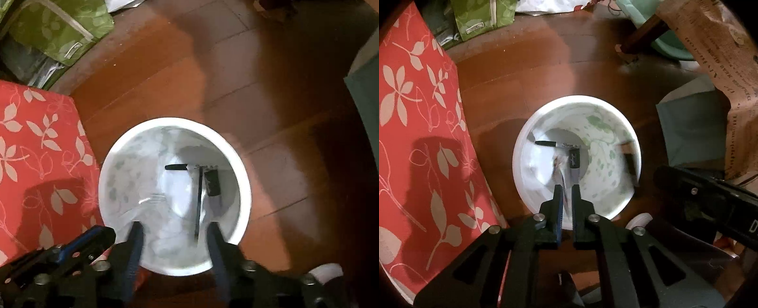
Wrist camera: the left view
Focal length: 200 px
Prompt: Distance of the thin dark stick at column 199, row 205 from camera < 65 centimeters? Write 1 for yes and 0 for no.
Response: 1

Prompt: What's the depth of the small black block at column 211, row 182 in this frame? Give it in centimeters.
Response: About 36.9 centimeters.

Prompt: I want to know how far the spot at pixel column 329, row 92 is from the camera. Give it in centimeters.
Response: The depth is 32.8 centimeters.

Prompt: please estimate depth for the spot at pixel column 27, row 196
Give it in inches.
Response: Looks like 9.0 inches.

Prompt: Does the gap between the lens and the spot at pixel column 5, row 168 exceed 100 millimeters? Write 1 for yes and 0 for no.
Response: 1

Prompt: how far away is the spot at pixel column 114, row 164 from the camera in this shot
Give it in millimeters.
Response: 243 millimeters.

